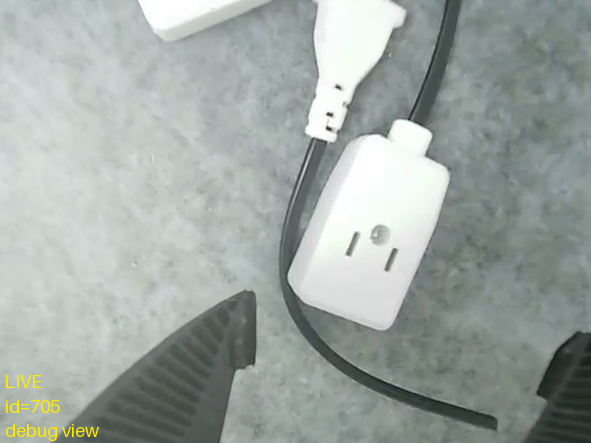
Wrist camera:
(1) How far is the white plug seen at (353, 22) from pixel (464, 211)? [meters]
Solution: Close to 0.071 meters.
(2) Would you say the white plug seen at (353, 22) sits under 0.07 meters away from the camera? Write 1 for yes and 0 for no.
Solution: 0
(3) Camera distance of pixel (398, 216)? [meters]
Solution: Around 0.136 meters.
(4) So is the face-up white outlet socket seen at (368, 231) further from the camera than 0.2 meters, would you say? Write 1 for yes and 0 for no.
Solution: 0
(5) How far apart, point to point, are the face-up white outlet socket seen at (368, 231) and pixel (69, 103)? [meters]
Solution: Estimated: 0.092 meters.
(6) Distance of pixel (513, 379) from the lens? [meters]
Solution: It's 0.175 meters away.
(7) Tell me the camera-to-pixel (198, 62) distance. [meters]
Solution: 0.140 meters or so.
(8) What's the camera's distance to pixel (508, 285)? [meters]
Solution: It's roughly 0.167 meters from the lens.
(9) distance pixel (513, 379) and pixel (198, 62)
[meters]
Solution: Around 0.153 meters, point to point.
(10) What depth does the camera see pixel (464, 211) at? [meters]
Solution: 0.160 meters from the camera.
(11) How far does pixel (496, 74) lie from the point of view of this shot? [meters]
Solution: 0.154 meters or so.
